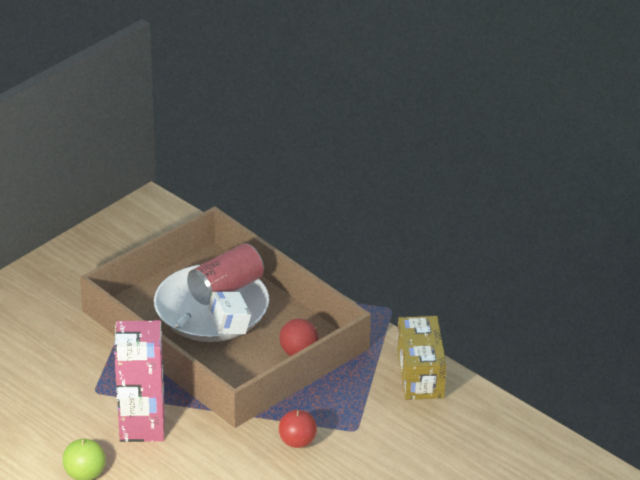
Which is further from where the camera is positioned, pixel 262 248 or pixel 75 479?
pixel 262 248

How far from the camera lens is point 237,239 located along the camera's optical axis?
4079 millimetres

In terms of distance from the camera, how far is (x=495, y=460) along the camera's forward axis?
3705mm

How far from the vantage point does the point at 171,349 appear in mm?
3807

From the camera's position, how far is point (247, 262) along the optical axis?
3.930 metres

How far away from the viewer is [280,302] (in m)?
4.009

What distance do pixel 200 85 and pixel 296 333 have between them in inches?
80.95

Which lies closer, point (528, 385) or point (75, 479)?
point (75, 479)

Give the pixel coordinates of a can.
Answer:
[225, 273]

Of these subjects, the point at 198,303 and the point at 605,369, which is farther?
the point at 605,369

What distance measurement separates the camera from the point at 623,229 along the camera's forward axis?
5.366 m

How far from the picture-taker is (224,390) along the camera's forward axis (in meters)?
3.731

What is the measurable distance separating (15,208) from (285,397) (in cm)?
60.8

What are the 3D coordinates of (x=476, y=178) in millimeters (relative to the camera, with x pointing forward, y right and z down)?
(5518, 371, -146)

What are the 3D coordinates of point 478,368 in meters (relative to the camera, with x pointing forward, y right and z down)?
(4.971, 0.339, 0.275)

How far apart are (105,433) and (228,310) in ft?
0.957

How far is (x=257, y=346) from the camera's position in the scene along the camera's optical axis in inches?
154.14

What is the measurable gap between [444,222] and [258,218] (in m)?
0.430
